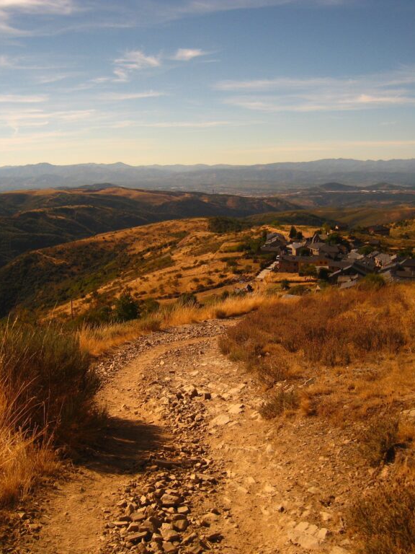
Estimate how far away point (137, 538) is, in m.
3.322
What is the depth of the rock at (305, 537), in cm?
324.2
